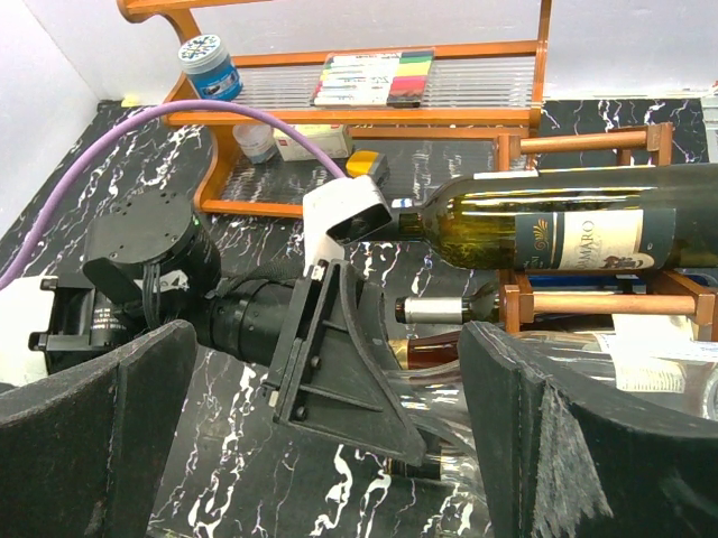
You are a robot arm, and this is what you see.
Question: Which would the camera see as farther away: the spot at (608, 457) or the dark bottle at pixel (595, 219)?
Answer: the dark bottle at pixel (595, 219)

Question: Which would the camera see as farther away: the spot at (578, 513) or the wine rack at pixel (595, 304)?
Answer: the wine rack at pixel (595, 304)

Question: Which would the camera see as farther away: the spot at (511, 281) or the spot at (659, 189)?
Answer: the spot at (511, 281)

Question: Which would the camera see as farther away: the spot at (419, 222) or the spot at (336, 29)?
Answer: the spot at (336, 29)

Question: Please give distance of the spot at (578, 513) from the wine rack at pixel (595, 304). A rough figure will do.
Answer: approx. 266 millimeters

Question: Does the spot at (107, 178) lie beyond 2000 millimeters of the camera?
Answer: no

